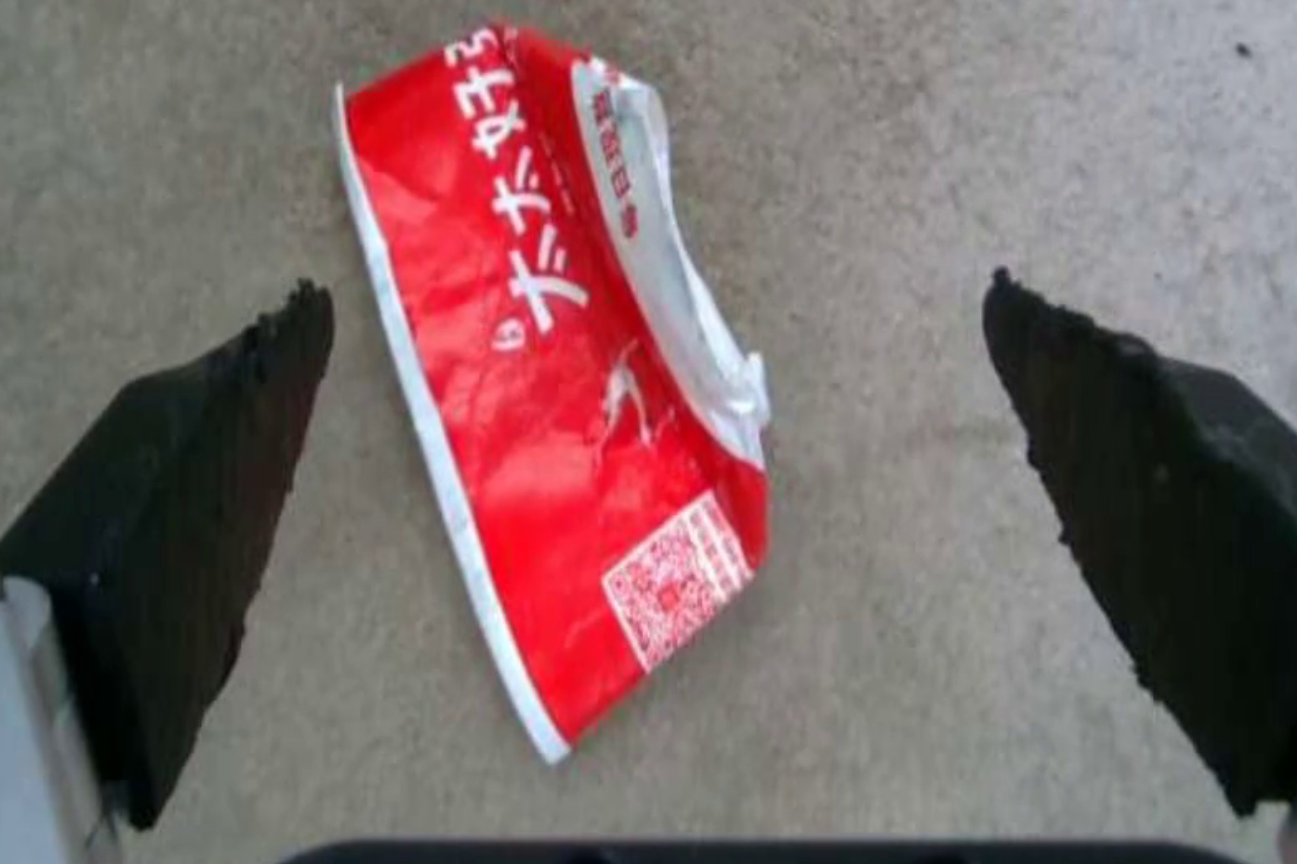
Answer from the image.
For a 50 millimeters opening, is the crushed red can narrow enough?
No
